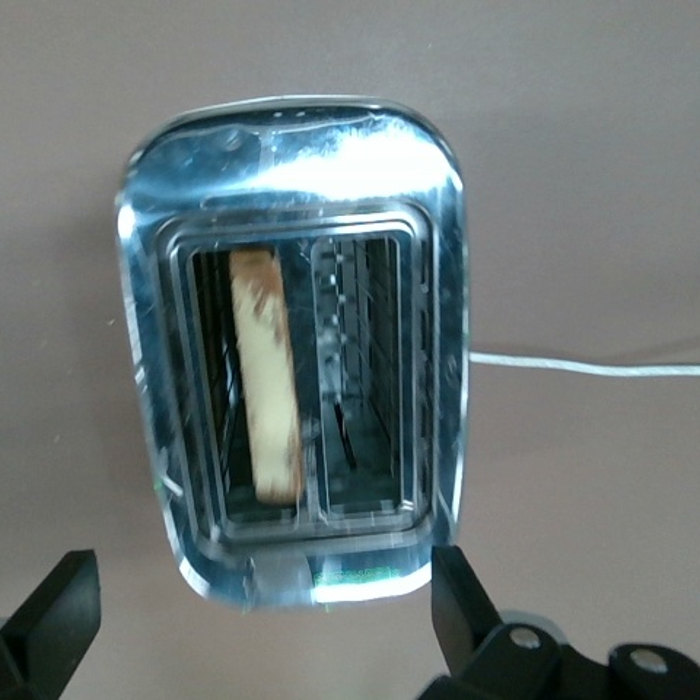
the toast at (266, 379) distance along gripper axis: 10 centimeters.
gripper translation to the toaster at (283, 162): Right by 0 centimeters; up by 13 centimeters; forward by 8 centimeters.
Aim at the toast at (266, 379) image vertical direction: Up.
